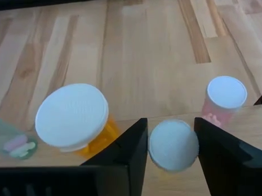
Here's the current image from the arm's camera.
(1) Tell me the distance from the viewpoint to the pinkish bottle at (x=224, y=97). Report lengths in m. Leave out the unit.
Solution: 0.120
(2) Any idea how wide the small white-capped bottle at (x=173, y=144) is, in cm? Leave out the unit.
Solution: 2.5
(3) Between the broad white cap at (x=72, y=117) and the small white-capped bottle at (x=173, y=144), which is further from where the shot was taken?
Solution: broad white cap
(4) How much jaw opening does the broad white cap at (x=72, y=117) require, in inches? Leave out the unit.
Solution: 1.7
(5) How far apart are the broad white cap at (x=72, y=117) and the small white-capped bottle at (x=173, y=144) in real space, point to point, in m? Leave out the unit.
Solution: 0.065
